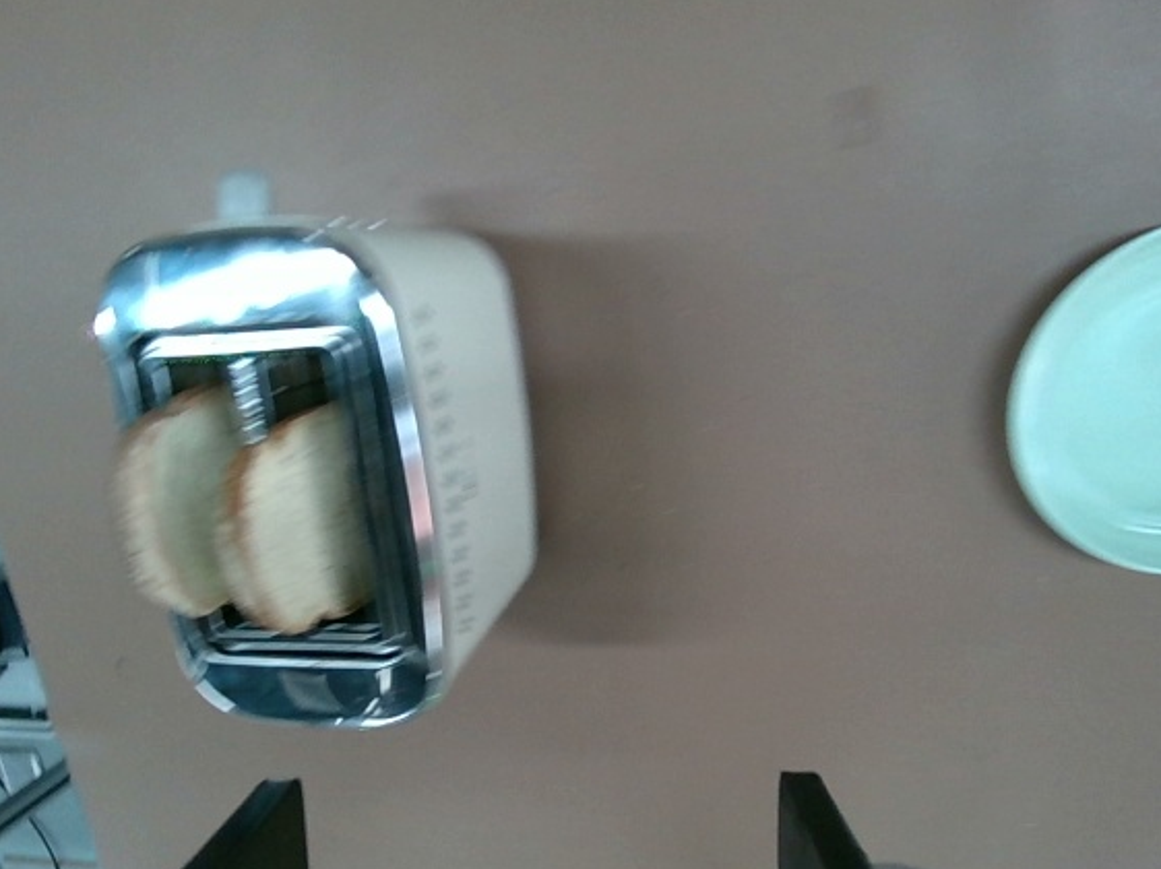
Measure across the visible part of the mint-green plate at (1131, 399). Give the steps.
True size: about 18.3 cm
Opposite edges: (1130, 244), (1130, 566)
Size in the image = 566 - 244 = 322 px
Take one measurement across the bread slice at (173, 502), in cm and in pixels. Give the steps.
True size: about 9.7 cm
Opposite edges: (166, 606), (181, 396)
Size in the image = sqrt((181 - 166)^2 + (606 - 396)^2) = 211 px
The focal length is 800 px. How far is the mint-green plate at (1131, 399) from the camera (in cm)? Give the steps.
Distance from the camera = focal length * true size / size in the image = 800 * 18.3 / 322 = 45.5 cm
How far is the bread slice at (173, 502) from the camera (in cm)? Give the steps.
Distance from the camera = focal length * true size / size in the image = 800 * 9.7 / 211 = 36.8 cm
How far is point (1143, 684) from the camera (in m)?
0.501
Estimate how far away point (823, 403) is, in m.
0.490
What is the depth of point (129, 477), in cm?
34.4
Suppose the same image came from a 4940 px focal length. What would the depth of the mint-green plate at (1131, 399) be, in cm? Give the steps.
Distance from the camera = focal length * true size / size in the image = 4940 * 18.3 / 322 = 280.8 cm
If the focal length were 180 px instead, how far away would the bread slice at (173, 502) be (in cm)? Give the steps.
Distance from the camera = focal length * true size / size in the image = 180 * 9.7 / 211 = 8.3 cm
